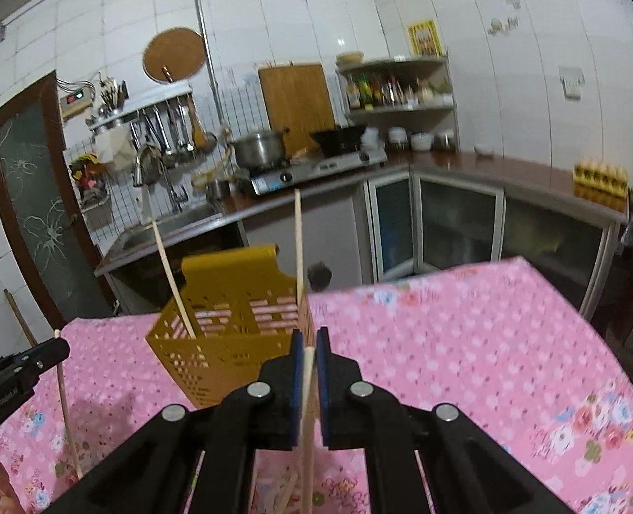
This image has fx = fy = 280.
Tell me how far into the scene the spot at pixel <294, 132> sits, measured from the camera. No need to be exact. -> about 62 in
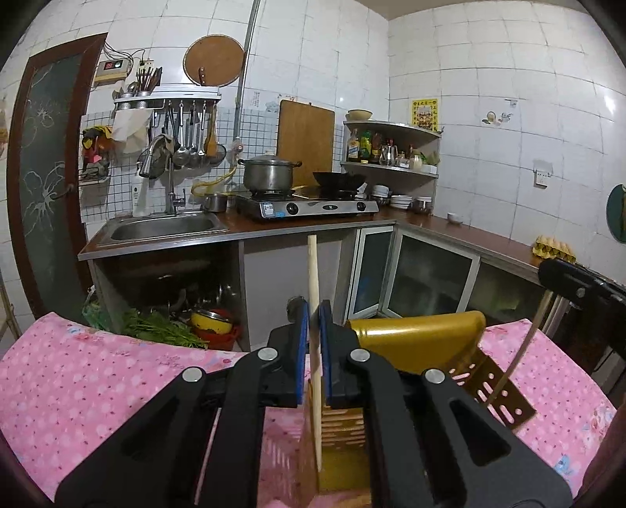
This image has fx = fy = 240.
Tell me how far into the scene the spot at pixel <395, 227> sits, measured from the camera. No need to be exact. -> about 53 in
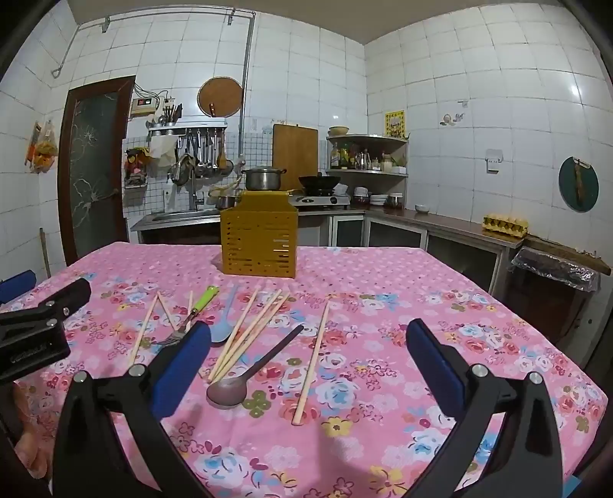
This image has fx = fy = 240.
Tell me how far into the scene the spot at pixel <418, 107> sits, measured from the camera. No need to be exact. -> about 65 in
